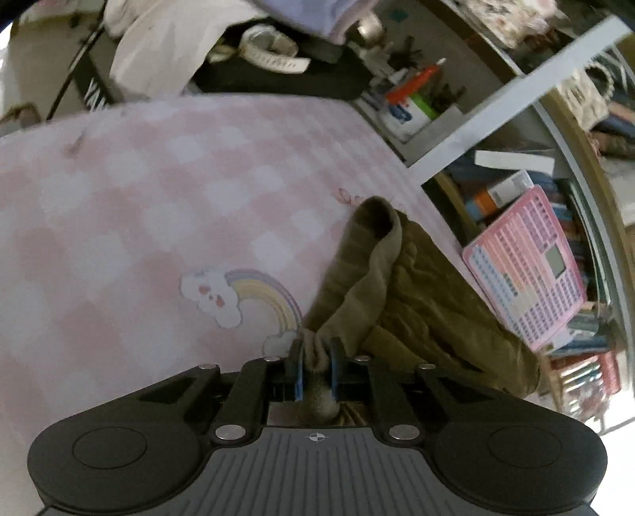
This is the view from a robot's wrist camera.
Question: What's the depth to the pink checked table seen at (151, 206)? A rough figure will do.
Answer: 16 centimeters, roughly.

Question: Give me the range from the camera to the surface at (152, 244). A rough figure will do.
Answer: I'd say 15 centimeters.

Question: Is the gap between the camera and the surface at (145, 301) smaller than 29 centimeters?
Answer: Yes

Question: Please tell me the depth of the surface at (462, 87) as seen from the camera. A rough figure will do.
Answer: 55 centimeters or so.

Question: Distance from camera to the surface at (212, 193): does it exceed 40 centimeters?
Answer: No

